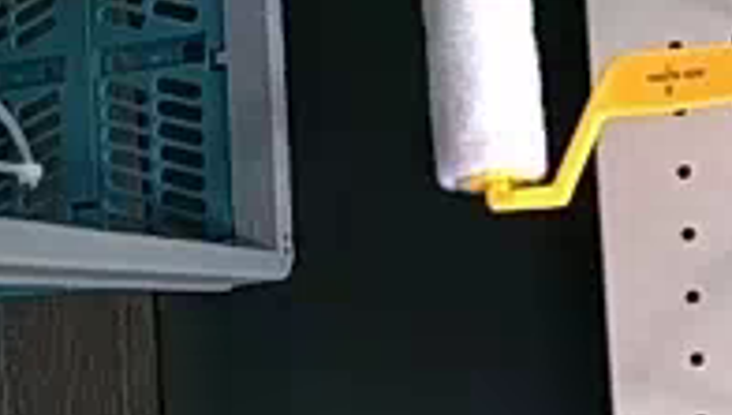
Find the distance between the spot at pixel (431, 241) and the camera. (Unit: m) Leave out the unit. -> 0.428
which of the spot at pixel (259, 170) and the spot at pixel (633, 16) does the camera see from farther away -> spot at pixel (633, 16)
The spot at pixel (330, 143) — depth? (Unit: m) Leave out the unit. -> 0.451
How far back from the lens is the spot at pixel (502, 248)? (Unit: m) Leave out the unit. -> 0.415
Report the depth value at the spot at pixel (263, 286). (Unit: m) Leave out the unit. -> 0.461
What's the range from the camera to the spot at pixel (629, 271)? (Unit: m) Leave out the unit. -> 0.364
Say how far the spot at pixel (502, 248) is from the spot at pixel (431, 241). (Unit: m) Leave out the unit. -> 0.038
